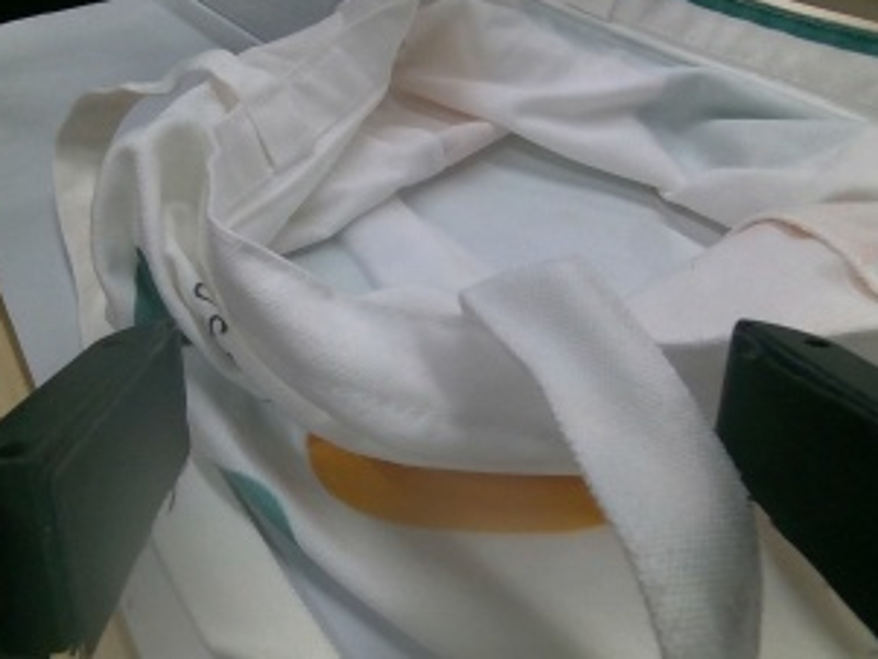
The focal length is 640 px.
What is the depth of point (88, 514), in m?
0.066
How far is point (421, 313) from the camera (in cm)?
14.7
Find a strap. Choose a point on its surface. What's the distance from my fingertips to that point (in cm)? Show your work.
Where the fingertips would meet: pixel (443, 345), depth ≈ 11.2 cm
Strap: pixel (646, 444), depth ≈ 8.4 cm
Ahead = object depth − fingertip depth = 8.4 − 11.2 = -2.8 cm
Right of the fingertips ≈ 2.5 cm
Down from the fingertips ≈ 1.2 cm
Distance = √(ahead² + right² + down²) = √((-2.8)² + 2.5² + 1.2²) = 3.9 cm
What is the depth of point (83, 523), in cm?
6.5
